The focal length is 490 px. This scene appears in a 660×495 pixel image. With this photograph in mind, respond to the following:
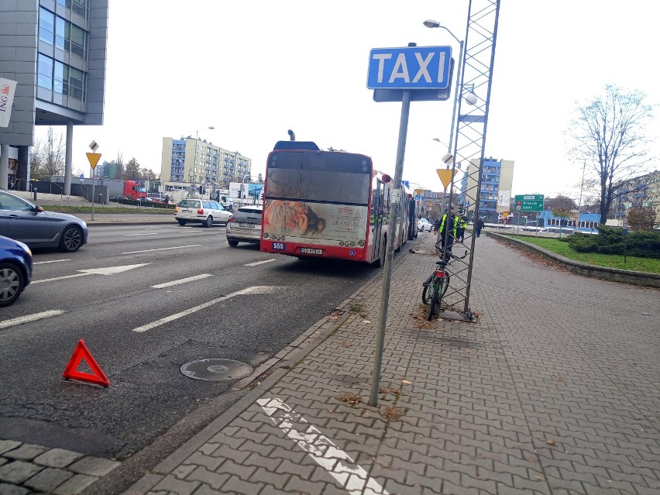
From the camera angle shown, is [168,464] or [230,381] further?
[230,381]

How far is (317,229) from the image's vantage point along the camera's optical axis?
12266mm

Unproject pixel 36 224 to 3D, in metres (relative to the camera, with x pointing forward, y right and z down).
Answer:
(11.98, -7.13, -0.57)

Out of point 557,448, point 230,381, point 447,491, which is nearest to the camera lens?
point 447,491

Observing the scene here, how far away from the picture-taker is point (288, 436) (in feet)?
12.1

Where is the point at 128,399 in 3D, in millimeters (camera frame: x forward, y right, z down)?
(4344, -1780, 1339)

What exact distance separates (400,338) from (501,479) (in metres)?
3.58

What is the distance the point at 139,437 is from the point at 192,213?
28068mm

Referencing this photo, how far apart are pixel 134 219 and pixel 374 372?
96.2 feet

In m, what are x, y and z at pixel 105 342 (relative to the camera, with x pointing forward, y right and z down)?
(5.85, -2.66, 1.13)

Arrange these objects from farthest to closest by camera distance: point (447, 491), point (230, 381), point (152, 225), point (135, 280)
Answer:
point (152, 225), point (135, 280), point (230, 381), point (447, 491)

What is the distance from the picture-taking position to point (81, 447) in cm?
347

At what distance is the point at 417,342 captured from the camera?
6691mm

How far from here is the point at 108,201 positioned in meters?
49.8

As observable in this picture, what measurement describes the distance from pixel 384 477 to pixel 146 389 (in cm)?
250

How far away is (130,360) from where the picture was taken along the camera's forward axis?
17.5 ft

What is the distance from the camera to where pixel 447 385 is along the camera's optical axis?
5051 mm

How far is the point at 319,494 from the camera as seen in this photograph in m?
2.98

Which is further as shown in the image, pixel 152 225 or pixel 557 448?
pixel 152 225

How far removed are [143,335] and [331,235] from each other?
652cm

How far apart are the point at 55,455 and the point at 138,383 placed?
140 cm

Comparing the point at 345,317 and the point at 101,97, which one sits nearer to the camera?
the point at 345,317

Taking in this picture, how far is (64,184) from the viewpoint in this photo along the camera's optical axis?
157 ft
